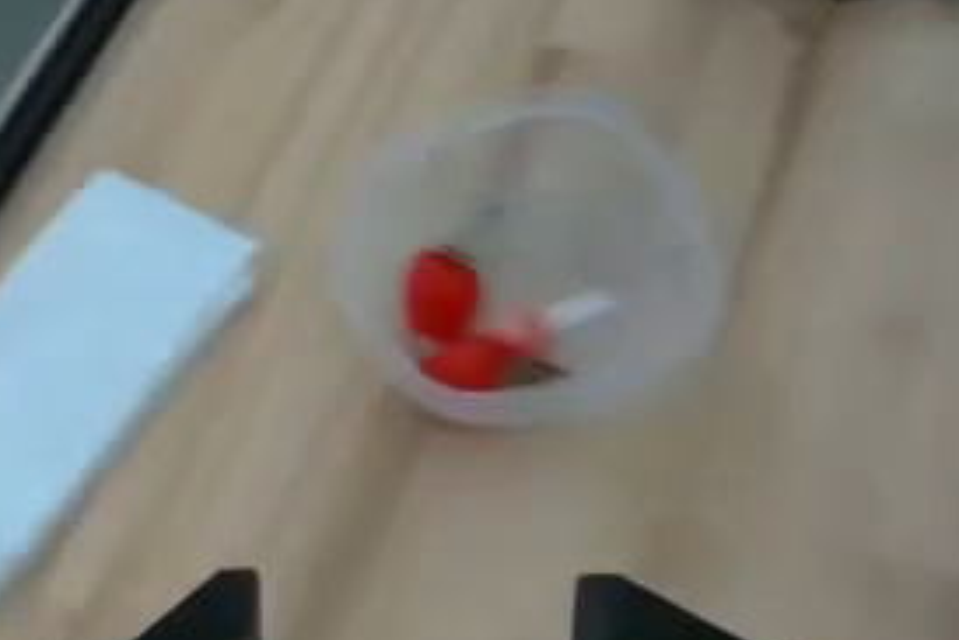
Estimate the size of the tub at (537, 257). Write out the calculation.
Actual size ≈ 19.0 cm
Edge pixels: (348, 319), (700, 213)
Apparent size = √((700 − 348)² + (319 − 213)²) = 368 px
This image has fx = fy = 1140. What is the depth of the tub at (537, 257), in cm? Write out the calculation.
Distance from the camera = focal length × actual size ÷ apparent size = 1140 × 19.0 ÷ 368 = 58.9 cm
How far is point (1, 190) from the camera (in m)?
0.63
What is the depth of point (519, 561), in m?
0.52
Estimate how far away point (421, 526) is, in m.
0.53
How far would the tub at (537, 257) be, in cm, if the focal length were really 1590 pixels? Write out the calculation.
Distance from the camera = focal length × actual size ÷ apparent size = 1590 × 19.0 ÷ 368 = 82.1 cm
